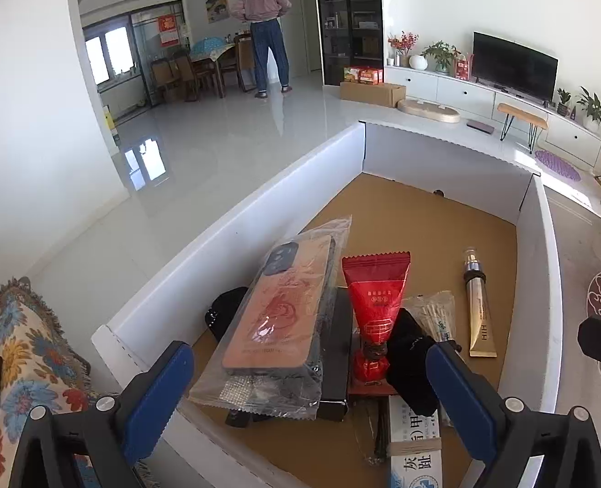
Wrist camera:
The distance between the lens and the surface at (223, 392) is 6.9 in.
The estimated depth of the surface at (253, 114) from the camera is 107.7 in.
The range offset of the surface at (376, 45) beyond the surface at (457, 157) is 83.0 in.
